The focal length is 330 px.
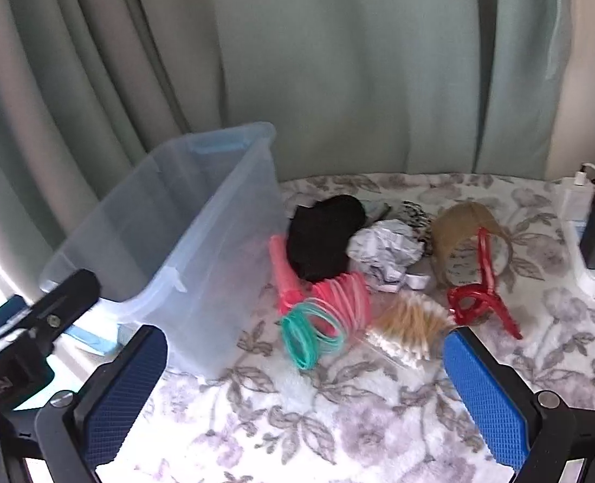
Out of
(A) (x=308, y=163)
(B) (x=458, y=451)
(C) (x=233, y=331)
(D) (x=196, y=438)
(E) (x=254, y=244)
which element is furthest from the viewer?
(A) (x=308, y=163)

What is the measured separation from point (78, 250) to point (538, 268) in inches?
21.96

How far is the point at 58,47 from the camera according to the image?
0.946 feet

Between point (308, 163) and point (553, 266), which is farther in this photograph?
point (308, 163)

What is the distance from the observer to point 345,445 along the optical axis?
0.849 feet

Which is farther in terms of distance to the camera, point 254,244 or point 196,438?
point 254,244

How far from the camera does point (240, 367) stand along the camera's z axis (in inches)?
13.74

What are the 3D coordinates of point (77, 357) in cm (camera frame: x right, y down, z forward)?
(-29.7, 16.0, 36.1)

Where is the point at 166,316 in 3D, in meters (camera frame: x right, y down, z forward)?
(-0.108, 0.062, 0.256)

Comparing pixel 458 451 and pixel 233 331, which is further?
pixel 233 331

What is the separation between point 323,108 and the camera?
451 mm

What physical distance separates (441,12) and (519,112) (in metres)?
0.182

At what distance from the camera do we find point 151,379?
9.4 centimetres

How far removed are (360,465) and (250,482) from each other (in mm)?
103

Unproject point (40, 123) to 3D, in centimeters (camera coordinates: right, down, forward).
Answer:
(-28.9, -12.9, 27.4)

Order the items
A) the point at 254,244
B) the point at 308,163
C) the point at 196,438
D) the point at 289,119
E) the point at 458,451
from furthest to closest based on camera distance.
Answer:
1. the point at 308,163
2. the point at 289,119
3. the point at 254,244
4. the point at 196,438
5. the point at 458,451

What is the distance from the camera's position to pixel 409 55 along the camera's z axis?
13.65 inches

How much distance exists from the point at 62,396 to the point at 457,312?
321mm

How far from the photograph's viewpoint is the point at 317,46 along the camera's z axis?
376mm

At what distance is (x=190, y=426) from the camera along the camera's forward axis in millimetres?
305

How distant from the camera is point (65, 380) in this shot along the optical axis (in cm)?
38.5

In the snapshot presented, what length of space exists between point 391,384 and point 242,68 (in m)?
0.442

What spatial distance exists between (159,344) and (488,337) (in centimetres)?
31.4
